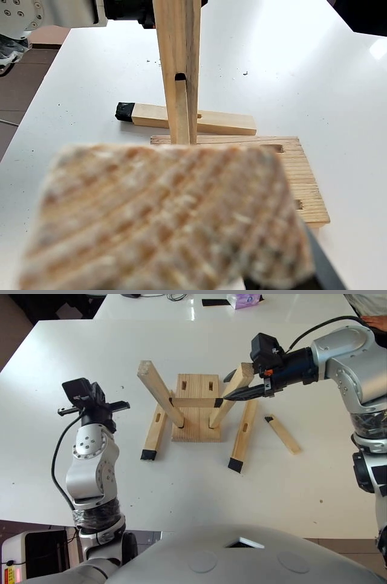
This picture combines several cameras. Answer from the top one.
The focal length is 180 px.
Question: Depth reading at the seat board seen at column 305, row 188? (Unit: cm)
Answer: Approx. 22.6 cm

Question: closer one? pixel column 167, row 18 / pixel column 130, row 122
Answer: Pixel column 167, row 18

Question: Which of these two is further from the camera: pixel column 364, row 78, pixel column 236, row 155?
Answer: Pixel column 364, row 78

Question: Need depth of pixel column 271, row 52 from the camera. (Unit: cm)
Answer: Approx. 45.2 cm

Question: how far past pixel column 117, row 184 is pixel column 208, row 66, depth-wise
(Unit: cm)
Answer: Approx. 34.7 cm

Question: Please determine how far apart pixel column 208, row 66 and the seat board seen at column 305, row 188 are. (Unit: cm)
Answer: Approx. 32.1 cm

